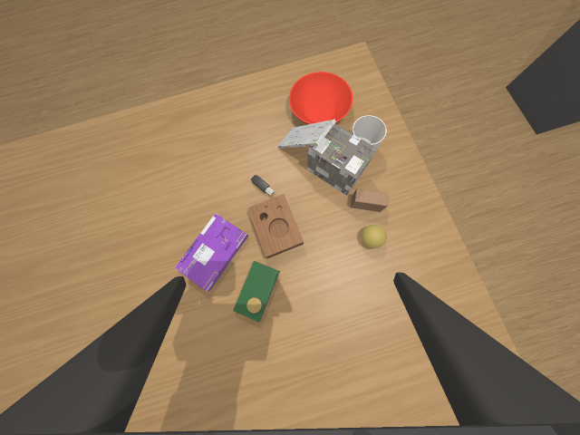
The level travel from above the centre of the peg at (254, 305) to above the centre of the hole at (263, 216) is 154 mm.
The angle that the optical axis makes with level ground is 76 deg.
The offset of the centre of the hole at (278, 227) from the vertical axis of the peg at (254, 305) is 138 mm.
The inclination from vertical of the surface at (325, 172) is 0 deg.
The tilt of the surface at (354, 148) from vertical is 90 deg.
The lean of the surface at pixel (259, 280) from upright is 90 deg.
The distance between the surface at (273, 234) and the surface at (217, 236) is 105 mm.
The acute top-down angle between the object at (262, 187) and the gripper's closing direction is 42 deg.
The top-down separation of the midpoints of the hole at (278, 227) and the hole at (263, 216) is 35 mm.
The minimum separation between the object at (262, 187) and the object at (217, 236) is 88 mm.
